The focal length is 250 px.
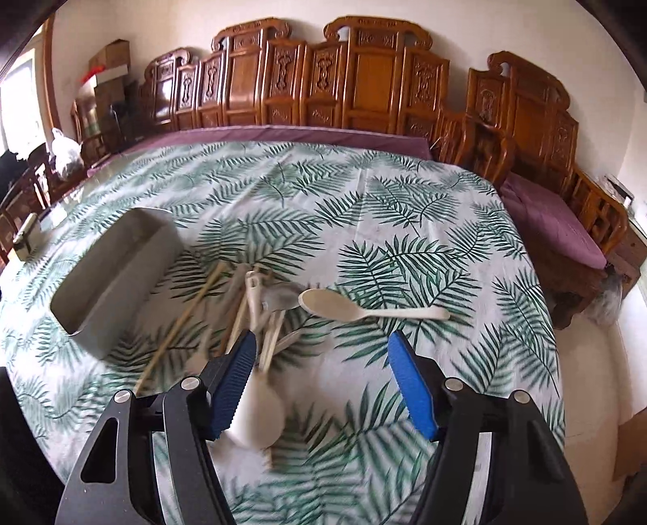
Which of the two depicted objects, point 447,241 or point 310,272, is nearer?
point 310,272

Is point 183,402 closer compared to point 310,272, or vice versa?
point 183,402

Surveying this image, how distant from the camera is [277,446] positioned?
0.516 feet

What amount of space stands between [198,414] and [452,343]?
0.234m

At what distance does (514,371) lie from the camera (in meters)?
0.189

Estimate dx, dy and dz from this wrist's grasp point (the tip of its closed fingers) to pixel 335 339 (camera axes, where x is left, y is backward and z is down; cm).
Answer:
(-1.1, -9.6, 2.5)

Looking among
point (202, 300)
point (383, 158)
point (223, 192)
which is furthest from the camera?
point (383, 158)

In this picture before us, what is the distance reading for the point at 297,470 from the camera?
14.4 centimetres

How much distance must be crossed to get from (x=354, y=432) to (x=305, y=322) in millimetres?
113

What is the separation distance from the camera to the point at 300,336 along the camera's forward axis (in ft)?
0.744

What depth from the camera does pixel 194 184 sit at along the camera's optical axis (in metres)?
0.439

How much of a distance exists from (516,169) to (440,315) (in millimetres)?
1184

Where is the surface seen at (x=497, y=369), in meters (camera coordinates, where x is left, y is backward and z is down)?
(-0.180, -0.194, 0.099)

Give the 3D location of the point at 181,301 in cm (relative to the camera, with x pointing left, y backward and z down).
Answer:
(15.8, -24.8, 3.2)

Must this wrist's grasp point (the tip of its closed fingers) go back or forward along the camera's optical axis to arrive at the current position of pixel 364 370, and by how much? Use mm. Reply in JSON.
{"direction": "forward", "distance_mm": 75}

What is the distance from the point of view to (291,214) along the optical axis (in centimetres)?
35.7

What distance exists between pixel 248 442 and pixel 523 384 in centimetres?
26.8

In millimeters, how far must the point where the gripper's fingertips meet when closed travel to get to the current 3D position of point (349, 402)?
92

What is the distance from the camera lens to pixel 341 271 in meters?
0.283

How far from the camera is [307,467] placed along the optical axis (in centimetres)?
14.7

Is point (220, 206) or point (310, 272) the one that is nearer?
point (310, 272)

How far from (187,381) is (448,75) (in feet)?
4.394

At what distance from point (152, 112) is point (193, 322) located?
1.945 m

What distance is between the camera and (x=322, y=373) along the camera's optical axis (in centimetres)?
20.2

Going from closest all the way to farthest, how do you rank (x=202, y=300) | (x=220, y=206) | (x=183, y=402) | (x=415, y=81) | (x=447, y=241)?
(x=183, y=402) → (x=202, y=300) → (x=447, y=241) → (x=220, y=206) → (x=415, y=81)

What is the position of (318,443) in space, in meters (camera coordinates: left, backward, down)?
(0.002, -0.161, 0.132)

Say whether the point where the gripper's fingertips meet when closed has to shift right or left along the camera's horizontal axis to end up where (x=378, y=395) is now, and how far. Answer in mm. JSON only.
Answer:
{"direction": "right", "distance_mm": 47}
